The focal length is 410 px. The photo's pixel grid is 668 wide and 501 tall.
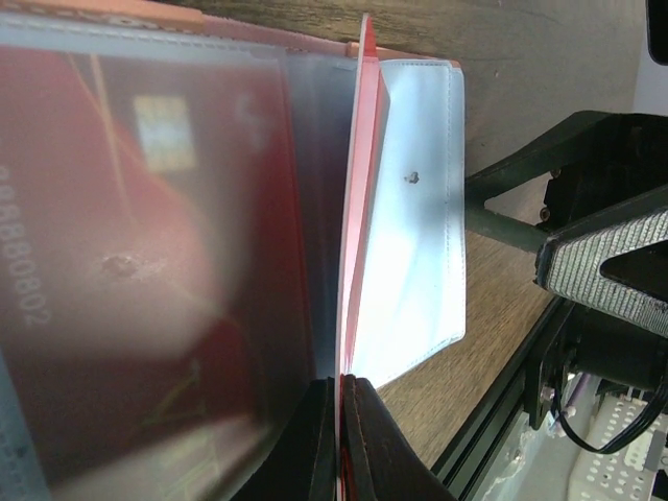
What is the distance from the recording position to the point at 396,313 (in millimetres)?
127

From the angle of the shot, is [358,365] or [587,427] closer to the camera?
[358,365]

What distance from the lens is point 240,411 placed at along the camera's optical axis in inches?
3.78

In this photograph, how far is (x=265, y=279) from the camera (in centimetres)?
9.4

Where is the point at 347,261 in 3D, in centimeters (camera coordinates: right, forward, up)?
(0.2, 9.7, -0.2)

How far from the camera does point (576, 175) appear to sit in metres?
0.17

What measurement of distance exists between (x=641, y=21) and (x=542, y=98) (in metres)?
0.32

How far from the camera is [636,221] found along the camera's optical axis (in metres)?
0.10

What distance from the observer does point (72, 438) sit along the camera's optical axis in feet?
0.23

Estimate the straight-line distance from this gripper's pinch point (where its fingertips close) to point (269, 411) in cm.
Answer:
2.0

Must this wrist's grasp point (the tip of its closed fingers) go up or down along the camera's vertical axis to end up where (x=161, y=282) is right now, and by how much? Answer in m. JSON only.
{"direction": "up", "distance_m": 0.029}

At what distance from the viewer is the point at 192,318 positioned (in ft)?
0.27

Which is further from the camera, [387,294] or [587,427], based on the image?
[587,427]

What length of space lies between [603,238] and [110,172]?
0.374ft

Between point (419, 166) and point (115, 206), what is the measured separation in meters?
0.08

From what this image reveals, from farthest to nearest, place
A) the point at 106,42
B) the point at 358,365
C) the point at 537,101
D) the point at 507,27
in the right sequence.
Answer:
1. the point at 537,101
2. the point at 507,27
3. the point at 358,365
4. the point at 106,42

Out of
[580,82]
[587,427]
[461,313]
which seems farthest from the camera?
[587,427]

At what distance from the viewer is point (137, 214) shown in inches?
2.81

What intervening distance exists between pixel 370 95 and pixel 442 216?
5.1cm

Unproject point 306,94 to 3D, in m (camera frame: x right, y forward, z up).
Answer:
(-0.007, 0.093, 0.036)

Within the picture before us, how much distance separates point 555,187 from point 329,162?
128 millimetres

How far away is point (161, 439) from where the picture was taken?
0.270ft

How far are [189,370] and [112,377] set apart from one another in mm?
15

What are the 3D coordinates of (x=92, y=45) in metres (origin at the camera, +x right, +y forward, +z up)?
(-0.038, 0.062, 0.032)

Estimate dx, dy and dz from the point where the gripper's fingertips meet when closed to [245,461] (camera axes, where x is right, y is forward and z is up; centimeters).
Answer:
(-2.3, 0.5, -1.6)

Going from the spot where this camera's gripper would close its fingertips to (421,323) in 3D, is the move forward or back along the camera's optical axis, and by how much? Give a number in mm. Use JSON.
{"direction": "forward", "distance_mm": 42}

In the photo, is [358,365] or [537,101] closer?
[358,365]
